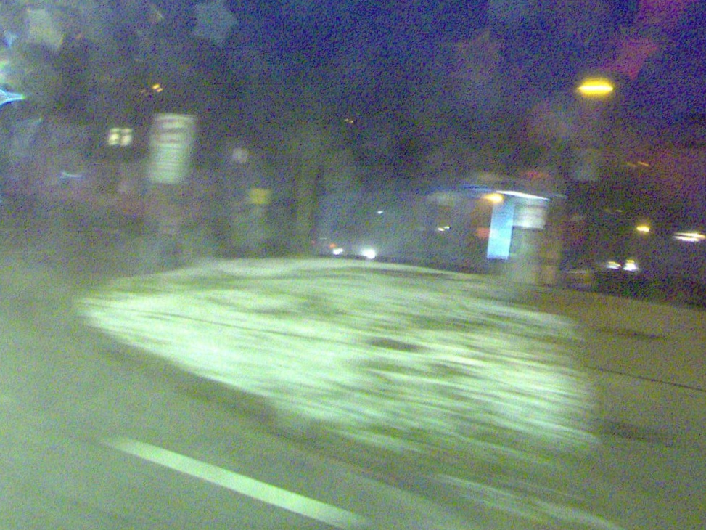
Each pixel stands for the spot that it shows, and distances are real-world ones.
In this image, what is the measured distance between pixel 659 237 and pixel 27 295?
4199 cm

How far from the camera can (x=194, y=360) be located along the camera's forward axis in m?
7.89

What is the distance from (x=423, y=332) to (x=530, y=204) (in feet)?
30.6

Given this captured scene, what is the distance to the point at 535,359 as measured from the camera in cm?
964

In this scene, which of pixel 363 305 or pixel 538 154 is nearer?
pixel 363 305

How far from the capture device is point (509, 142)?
3145 inches

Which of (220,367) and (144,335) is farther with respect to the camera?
(144,335)

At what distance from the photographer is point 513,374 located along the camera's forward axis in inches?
337

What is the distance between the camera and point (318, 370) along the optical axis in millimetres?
7699

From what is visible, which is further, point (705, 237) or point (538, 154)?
point (538, 154)

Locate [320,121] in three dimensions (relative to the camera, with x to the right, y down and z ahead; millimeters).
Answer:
(-1406, -5708, 29525)

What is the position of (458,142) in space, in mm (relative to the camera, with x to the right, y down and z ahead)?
(11195, -12715, 78550)

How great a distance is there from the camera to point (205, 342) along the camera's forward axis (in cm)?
885

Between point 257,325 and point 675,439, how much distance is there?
561cm

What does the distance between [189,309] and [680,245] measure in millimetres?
41721

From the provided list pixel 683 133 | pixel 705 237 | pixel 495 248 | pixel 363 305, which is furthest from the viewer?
pixel 683 133

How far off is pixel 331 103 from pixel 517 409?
61.3ft

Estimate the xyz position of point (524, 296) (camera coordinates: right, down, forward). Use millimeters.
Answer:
(3428, 601, 14994)

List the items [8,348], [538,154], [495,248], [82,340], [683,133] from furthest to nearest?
1. [538,154]
2. [683,133]
3. [495,248]
4. [82,340]
5. [8,348]

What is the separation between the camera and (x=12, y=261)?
21859 millimetres

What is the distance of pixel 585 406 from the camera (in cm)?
767

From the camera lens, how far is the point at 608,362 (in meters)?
10.2

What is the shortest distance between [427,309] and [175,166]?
640 centimetres
